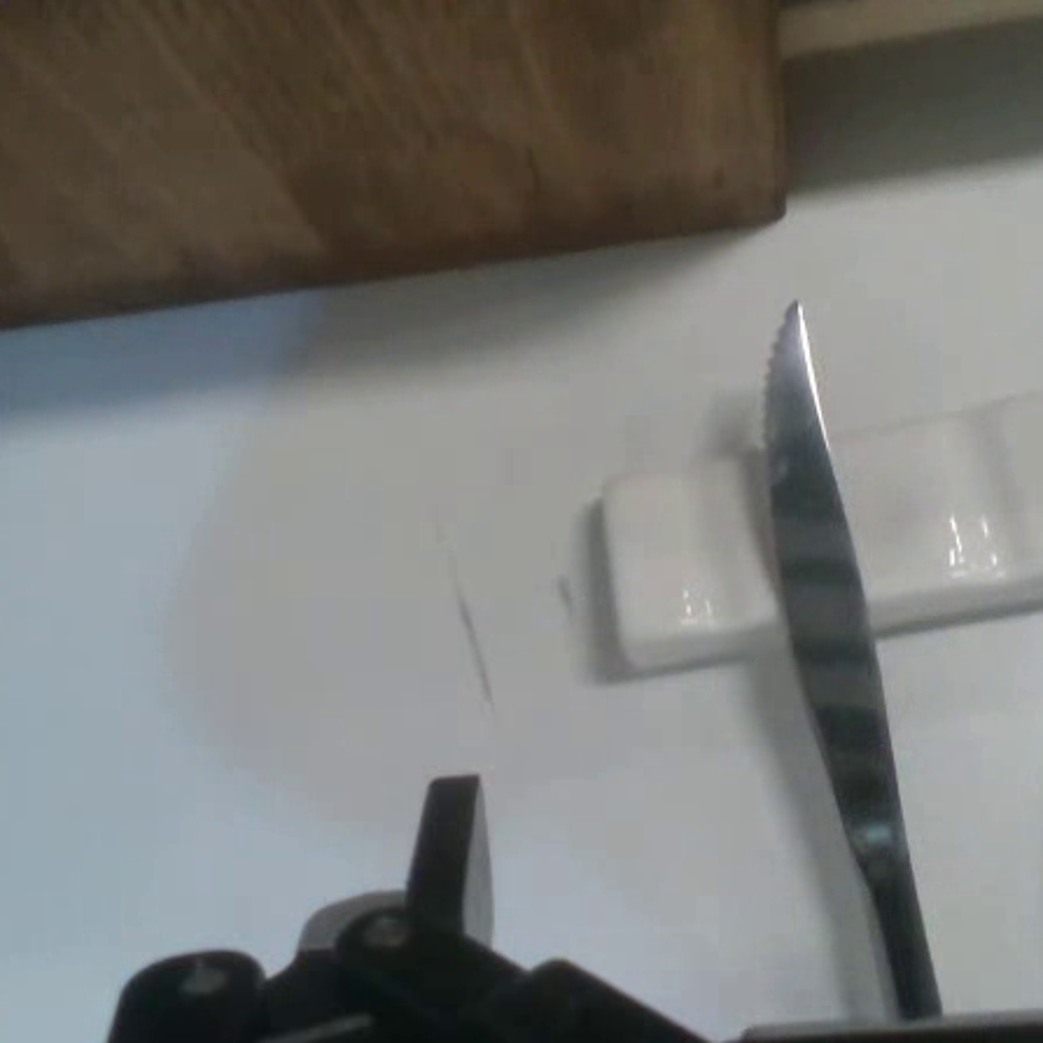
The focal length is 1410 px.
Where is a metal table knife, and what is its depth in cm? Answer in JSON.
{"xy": [829, 631], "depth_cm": 29.9}
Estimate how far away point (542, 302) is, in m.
0.352
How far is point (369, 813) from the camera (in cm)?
32.4
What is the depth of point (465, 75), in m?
0.278
